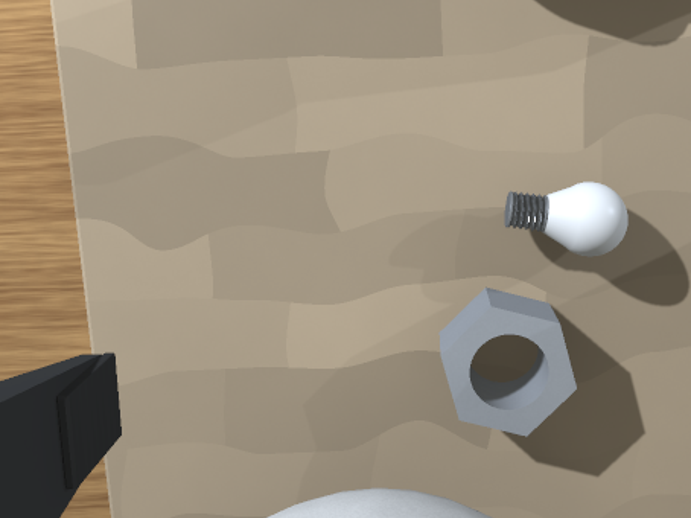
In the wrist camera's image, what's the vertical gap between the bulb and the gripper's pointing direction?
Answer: Up 10 mm
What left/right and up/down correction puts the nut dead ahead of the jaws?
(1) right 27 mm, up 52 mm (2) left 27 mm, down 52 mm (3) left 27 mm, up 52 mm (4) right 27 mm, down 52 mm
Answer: (4)
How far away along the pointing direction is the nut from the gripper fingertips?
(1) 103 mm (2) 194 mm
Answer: (1)
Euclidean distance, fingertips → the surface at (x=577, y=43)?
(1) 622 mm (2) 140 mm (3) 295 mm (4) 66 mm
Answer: (2)
